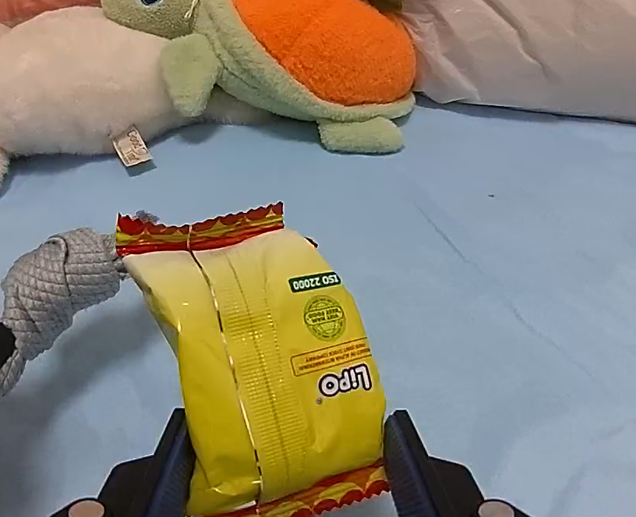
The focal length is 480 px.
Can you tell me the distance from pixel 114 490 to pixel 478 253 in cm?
23.6

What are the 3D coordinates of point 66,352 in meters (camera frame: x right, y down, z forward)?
(-0.126, 0.045, 0.214)

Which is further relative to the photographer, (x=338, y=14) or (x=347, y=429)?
(x=338, y=14)

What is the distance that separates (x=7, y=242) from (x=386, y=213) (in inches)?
9.70

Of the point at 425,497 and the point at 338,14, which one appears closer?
the point at 425,497

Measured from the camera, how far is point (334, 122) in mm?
325

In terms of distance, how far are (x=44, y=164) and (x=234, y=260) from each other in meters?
0.300

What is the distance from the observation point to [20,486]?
0.164 metres

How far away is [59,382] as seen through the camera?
0.203m

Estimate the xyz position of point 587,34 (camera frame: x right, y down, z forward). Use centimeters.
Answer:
(22.2, -18.8, 31.9)

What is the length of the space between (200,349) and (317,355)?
0.028 metres

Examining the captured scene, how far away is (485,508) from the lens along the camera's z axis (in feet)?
0.238

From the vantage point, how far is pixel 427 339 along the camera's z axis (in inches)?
8.93

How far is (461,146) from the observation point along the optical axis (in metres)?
0.344

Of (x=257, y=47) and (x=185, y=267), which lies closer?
(x=185, y=267)

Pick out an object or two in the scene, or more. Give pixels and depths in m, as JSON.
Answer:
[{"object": "yellow snack packet", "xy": [276, 371], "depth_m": 0.108}]

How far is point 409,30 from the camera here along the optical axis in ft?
1.134

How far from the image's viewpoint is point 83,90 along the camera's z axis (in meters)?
0.292
